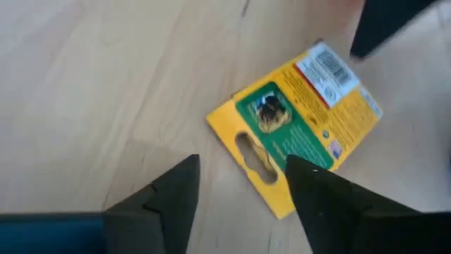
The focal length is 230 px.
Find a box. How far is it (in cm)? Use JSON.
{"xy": [306, 113], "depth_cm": 13.9}
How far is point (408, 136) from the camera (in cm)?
18.2
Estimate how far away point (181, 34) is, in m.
0.14
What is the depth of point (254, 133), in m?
0.13
